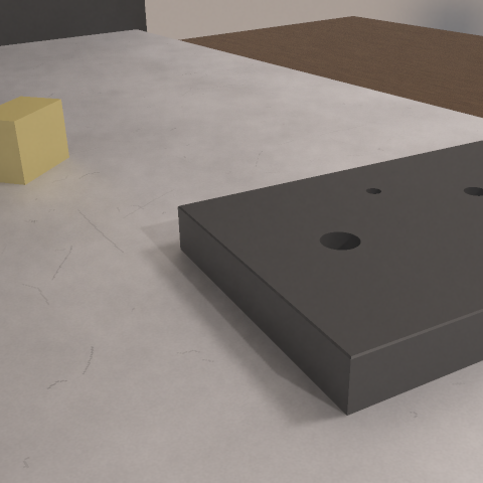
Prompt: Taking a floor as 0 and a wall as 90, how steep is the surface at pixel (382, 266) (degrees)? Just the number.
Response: 0

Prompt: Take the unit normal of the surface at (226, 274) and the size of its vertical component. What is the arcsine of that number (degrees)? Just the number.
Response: 0

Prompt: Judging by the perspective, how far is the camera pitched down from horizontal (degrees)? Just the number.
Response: 26

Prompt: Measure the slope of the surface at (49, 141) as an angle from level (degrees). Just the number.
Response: 90

